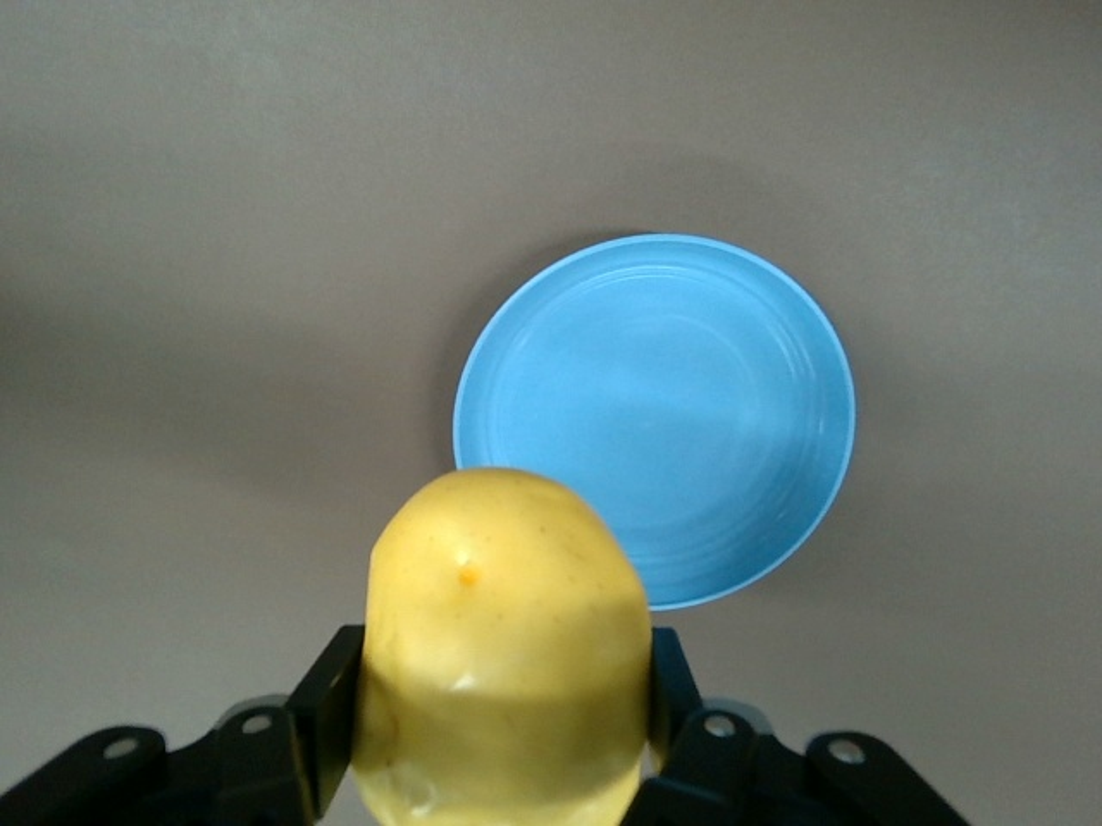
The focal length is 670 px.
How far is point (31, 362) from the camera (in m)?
0.34
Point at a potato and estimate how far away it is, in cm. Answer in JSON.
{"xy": [507, 641], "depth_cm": 12.4}
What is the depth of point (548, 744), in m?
0.12
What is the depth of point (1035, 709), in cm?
40.9
